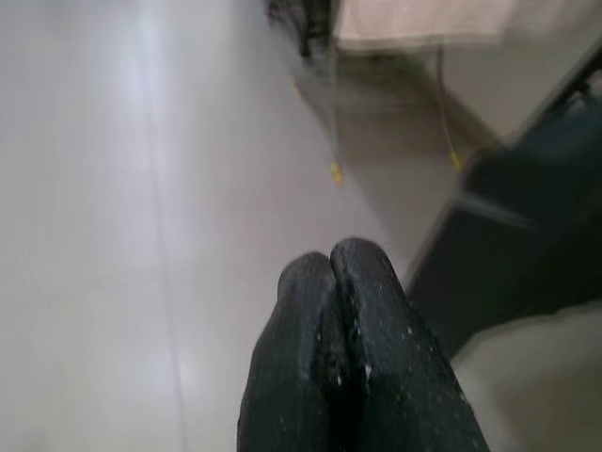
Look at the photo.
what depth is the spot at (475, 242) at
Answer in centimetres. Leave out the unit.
36
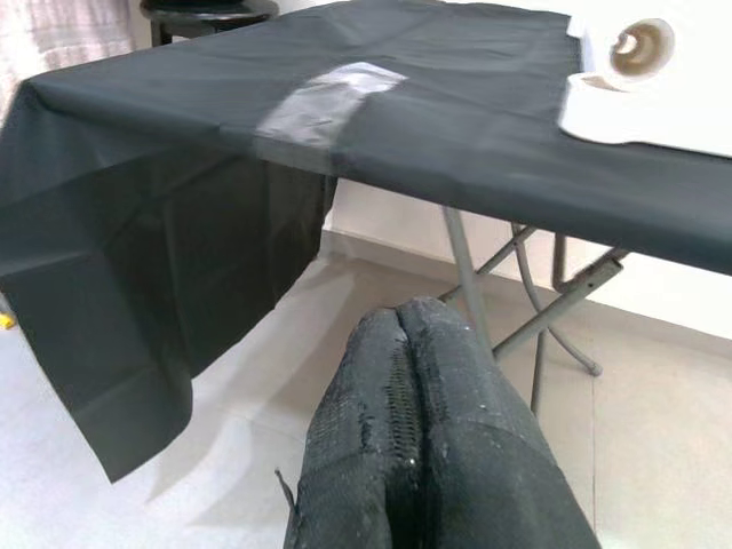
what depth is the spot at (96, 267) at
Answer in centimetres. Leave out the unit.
49
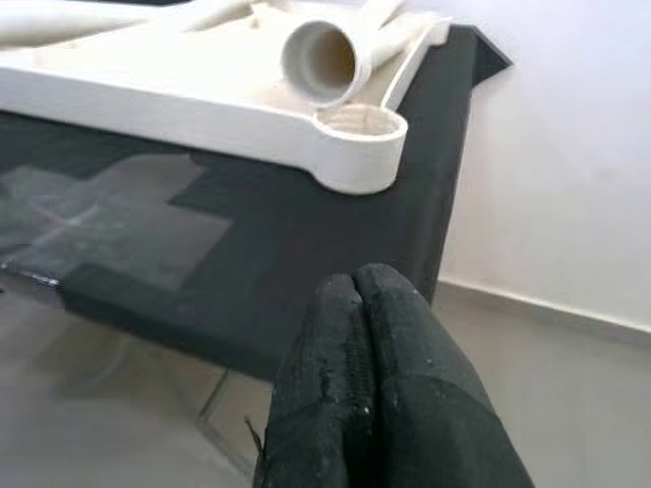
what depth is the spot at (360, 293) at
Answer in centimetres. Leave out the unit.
8
